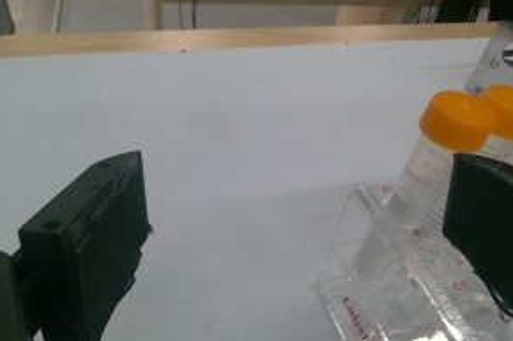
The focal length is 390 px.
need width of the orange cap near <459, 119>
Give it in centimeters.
2 centimeters.

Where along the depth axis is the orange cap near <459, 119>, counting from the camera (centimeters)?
12 centimeters.

